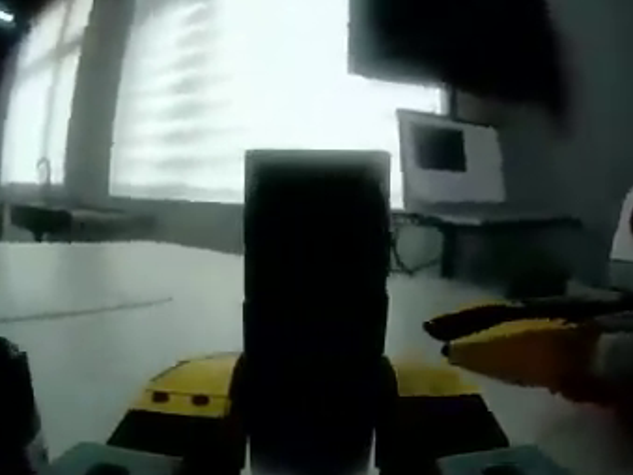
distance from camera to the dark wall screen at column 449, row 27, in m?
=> 0.861 m.
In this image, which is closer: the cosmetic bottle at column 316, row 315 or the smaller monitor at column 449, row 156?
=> The cosmetic bottle.
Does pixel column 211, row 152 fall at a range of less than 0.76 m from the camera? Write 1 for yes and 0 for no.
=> 0
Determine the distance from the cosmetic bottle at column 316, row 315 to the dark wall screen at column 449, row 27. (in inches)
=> 39.2 in.
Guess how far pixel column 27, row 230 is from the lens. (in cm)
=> 183.0 cm.
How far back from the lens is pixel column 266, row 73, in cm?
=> 151.3 cm.
